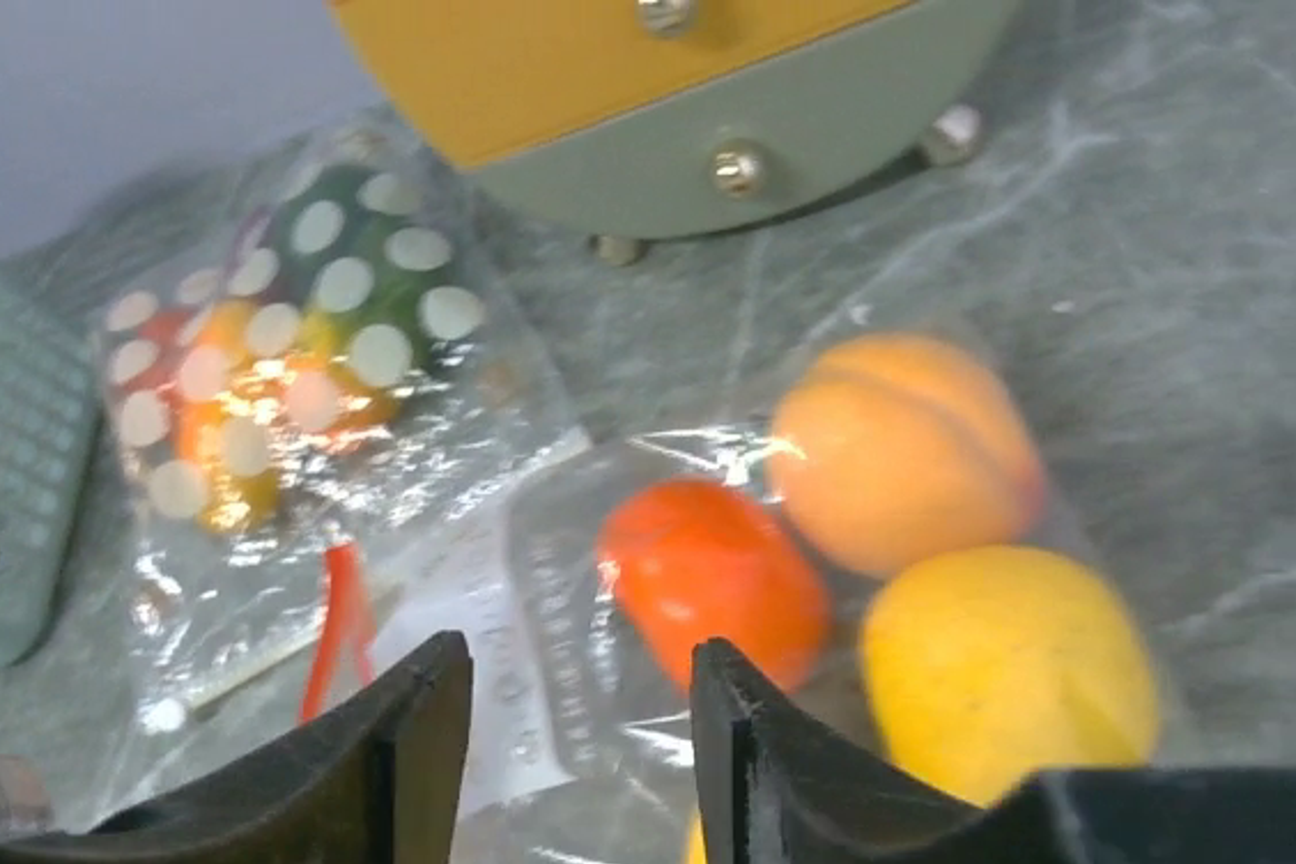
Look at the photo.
Prompt: So if the orange fruit at 901,460 were to go to where the yellow fruit at 1007,667 is, what's that move in the camera's left/right, up/down and forward/back?
A: right by 0.5 inches, up by 2.2 inches, back by 1.6 inches
B: right by 0.5 inches, down by 2.2 inches, back by 1.6 inches
Response: B

Prompt: Looking at this image, is the orange fruit at 901,460 too wide for a gripper whose fingers open to 2 inches?
A: Yes
B: No
Response: A

